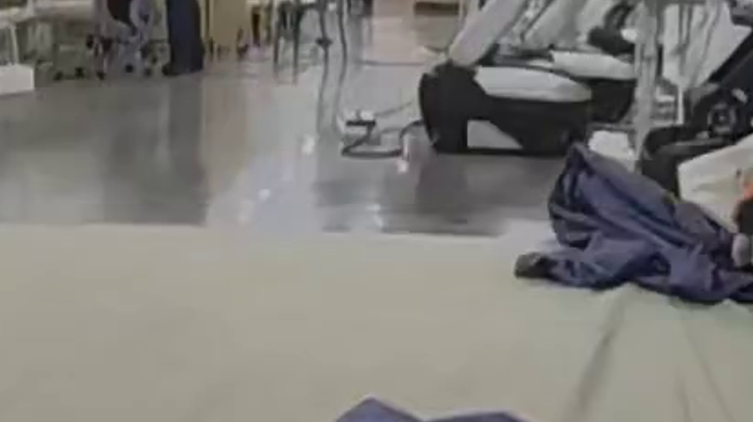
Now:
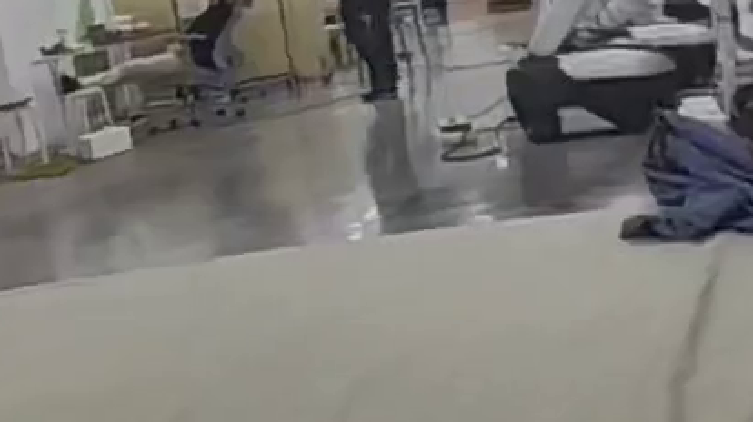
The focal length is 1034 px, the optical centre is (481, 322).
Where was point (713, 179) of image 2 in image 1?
[623, 226]
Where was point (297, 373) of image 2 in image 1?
[140, 376]
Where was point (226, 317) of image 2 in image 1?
[78, 296]
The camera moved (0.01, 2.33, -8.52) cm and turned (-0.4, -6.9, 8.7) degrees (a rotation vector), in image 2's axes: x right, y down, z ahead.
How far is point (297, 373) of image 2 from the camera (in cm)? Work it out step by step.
Same point in image 1: (140, 376)
Lens distortion: too large to triangulate
Estimated depth ≈ 84.4 cm
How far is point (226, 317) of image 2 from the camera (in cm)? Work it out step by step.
Same point in image 1: (78, 296)
Lens distortion: too large to triangulate
Estimated depth ≈ 103.2 cm
